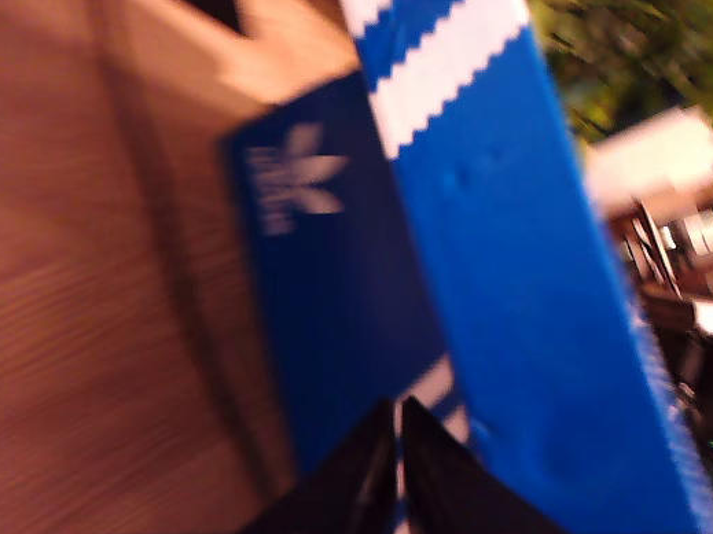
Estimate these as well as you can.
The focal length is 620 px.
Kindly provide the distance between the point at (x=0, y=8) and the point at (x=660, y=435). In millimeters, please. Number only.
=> 294
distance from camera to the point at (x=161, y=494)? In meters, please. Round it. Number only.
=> 0.25
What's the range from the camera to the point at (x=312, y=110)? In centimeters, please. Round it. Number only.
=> 34
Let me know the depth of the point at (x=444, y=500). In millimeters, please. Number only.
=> 87
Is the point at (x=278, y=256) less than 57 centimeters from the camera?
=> yes
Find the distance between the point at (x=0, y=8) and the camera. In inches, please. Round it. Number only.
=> 11
